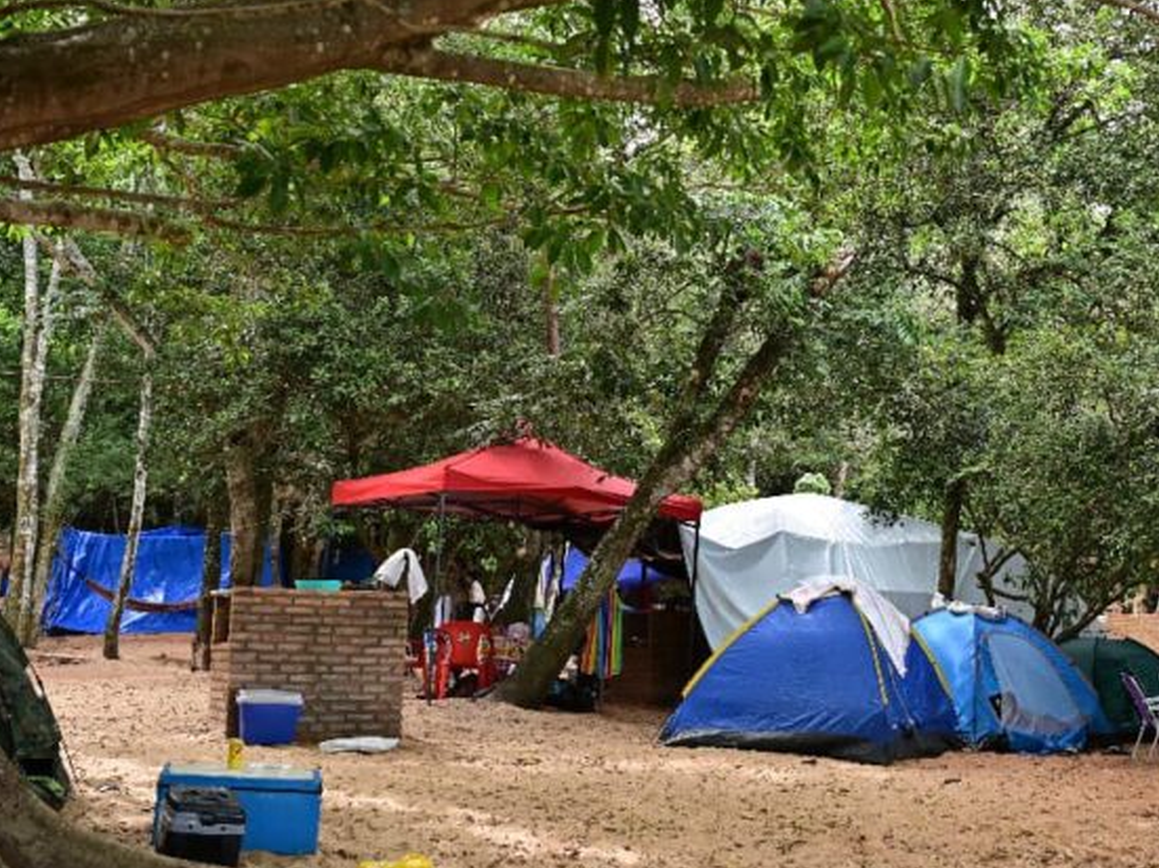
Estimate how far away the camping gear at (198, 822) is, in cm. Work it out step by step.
Edges: (153, 827), (246, 827)
Real size ≈ 34.4 cm
Size in the image = 246 - 153 = 93 px
Focal length ≈ 1640 px
Distance from the camera = focal length × real size / size in the image = 1640 × 34.4 / 93 = 606.6 cm
